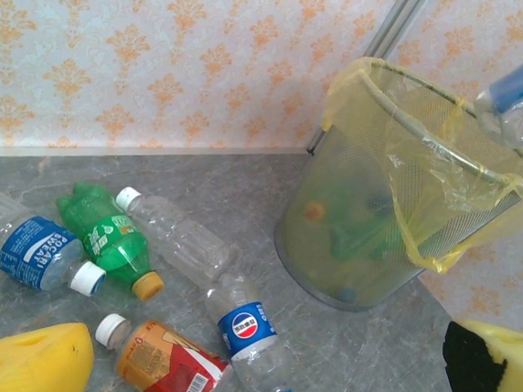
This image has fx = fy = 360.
**Question:** Toward which side of the picture must the Pocari bottle at <32, 252> be pushed to come into line with the gripper?
A) right B) left
**Answer:** A)

**Question:** Quick check: is the gripper on the right side of the green bottle at <110, 241>?
A) No B) Yes
**Answer:** B)

